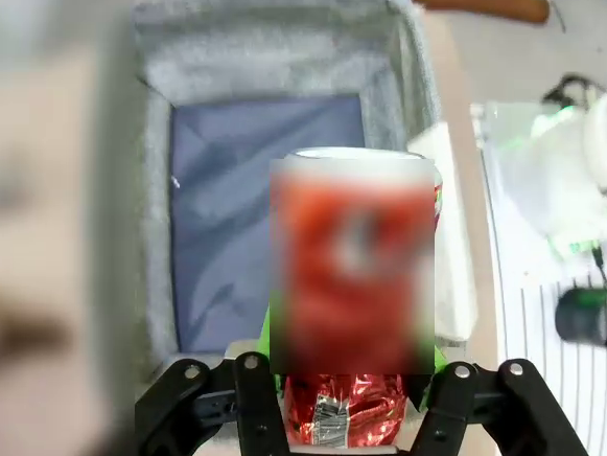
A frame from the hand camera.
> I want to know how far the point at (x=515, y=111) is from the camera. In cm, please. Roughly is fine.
44 cm or so.
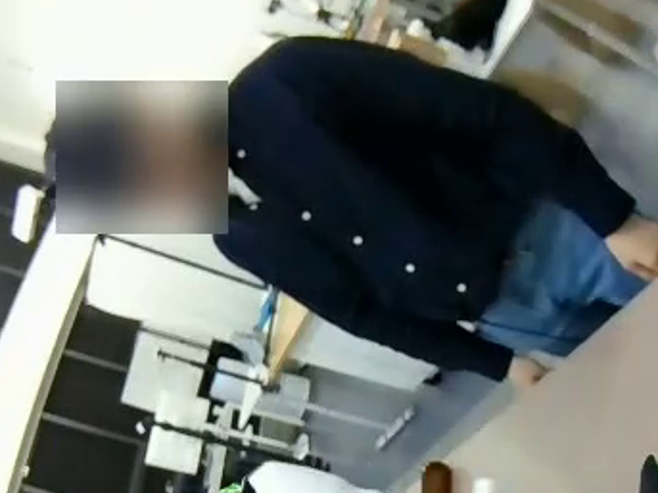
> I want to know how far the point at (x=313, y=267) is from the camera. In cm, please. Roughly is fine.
120 cm or so.
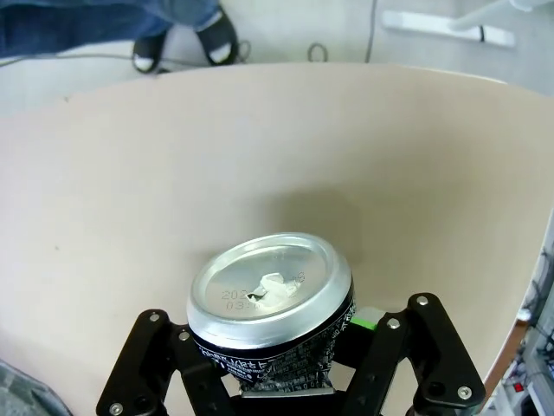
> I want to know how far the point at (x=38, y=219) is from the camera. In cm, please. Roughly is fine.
17 cm or so.
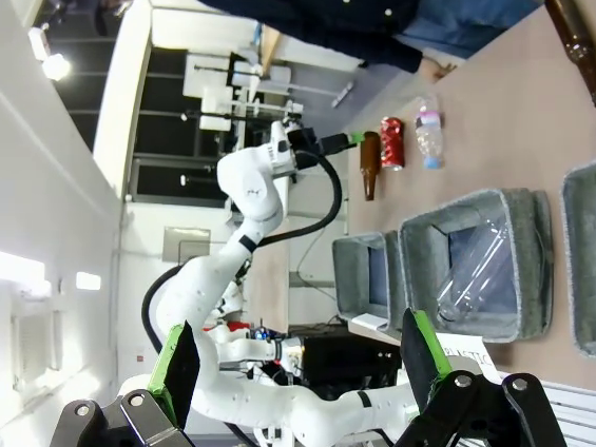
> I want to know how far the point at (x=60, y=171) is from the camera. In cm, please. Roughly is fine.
278 cm or so.
